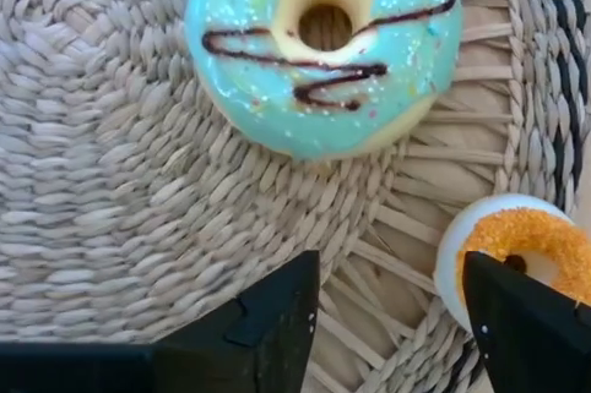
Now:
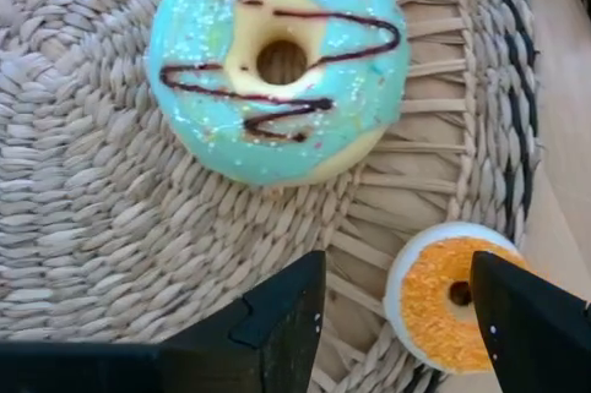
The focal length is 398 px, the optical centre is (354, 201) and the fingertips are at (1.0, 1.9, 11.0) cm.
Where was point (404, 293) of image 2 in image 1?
[459, 267]
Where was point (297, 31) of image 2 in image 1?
out of view
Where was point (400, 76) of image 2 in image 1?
[454, 39]
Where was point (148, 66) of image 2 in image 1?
[187, 33]
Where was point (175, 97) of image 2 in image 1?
[220, 65]
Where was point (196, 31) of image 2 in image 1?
out of view
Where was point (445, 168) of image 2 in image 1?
[492, 138]
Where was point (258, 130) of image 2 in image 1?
[309, 98]
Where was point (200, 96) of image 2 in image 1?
[247, 63]
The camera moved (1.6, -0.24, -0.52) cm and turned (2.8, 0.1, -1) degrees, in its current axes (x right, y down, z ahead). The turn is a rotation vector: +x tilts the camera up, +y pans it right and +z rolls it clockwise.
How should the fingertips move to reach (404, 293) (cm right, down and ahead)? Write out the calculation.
Match in image 1: (459, 267)
Lens distortion: small
Corrected for the turn = (459, 267) rotated by (-2.8, -0.1, 1) degrees = (458, 289)
Parallax in x = 458 - 404 = 54 px
Pixels from centre = 458 - 354 = 104 px
Depth = (focal length * move right - pixels from centre * move ahead) / parallax = (398 * 1.6 - 104 * (-0.52)) / 54 = (636.8 - (-54.08)) / 54 = 690.88 / 54 = 12.8 cm
Right of the camera = (x - centre x) * depth / focal length = (404 - 354) * 12.8 / 398 = 1.6 cm
Down from the camera = (y - centre y) * depth / focal length = (293 - 201) * 12.8 / 398 = 3.0 cm
From the fingertips = (right, down, depth) - fingertips = (1.6, 3.0, 12.8) - (1.0, 1.9, 11.0) = (0.6, 1.1, 1.8) cm
If I closed now, would that point be between the fingertips? maybe
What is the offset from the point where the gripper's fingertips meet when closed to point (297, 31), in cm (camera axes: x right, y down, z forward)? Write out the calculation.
Match in image 1: out of view, so can't triangulate
Depth ≈ 12.6 cm
Right of the camera = (x - centre x) * depth / focal length = (297 - 354) * 12.6 / 398 = -1.8 cm
Down from the camera = (y - centre y) * depth / focal length = (31 - 201) * 12.6 / 398 = -5.4 cm
From the fingertips = (right, down, depth) - fingertips = (-1.8, -5.4, 12.6) - (1.0, 1.9, 11.0) = (-2.8, -7.3, 1.6) cm
If I closed now, would that point be between the fingertips? no
